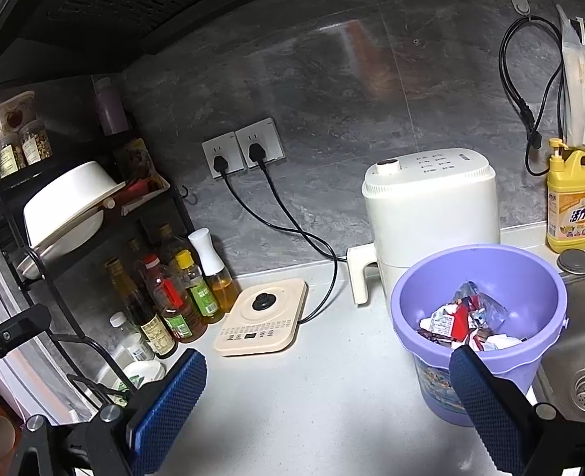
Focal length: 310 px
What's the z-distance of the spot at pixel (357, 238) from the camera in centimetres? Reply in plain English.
Approximately 66.5 cm.
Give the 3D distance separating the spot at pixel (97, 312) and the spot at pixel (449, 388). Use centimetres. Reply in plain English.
About 70.5 cm, straight-line.
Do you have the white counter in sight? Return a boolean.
True
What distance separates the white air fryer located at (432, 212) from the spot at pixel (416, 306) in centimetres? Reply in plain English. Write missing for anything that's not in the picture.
approx 12.2 cm
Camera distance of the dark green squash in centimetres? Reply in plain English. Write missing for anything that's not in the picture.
missing
